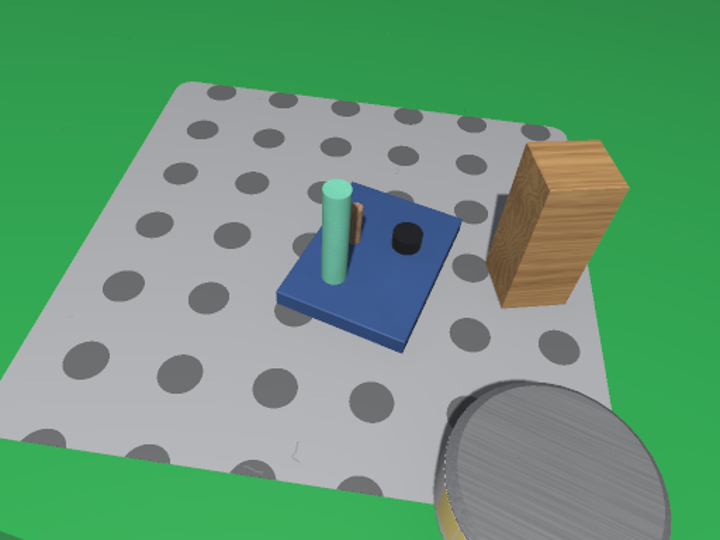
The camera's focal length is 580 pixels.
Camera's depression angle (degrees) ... 50
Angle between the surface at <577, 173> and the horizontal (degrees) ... 0
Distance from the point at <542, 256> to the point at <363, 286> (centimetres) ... 9
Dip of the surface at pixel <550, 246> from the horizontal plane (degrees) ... 90
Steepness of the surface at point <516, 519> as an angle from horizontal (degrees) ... 0
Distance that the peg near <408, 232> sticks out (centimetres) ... 1
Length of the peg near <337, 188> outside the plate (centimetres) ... 6
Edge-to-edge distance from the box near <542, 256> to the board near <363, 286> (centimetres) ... 2
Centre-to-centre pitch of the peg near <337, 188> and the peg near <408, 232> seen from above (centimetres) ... 5
